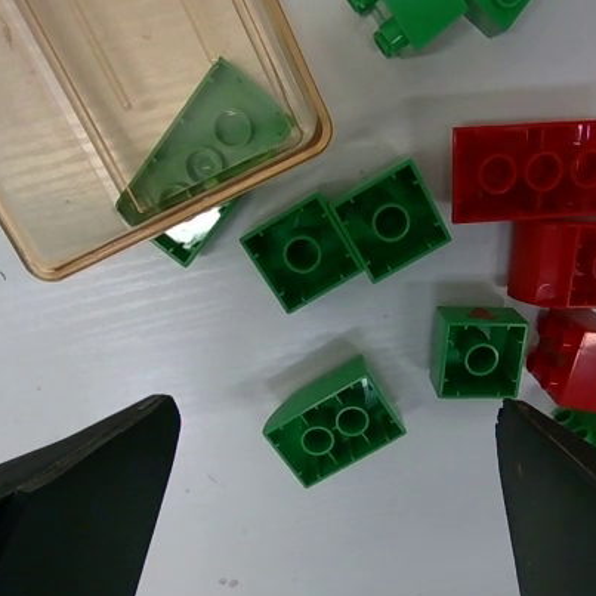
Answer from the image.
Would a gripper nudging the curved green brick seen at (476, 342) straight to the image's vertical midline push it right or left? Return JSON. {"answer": "left"}
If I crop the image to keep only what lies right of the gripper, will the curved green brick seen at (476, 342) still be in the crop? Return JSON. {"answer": "yes"}
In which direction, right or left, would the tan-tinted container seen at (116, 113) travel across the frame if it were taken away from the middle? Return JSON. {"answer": "left"}
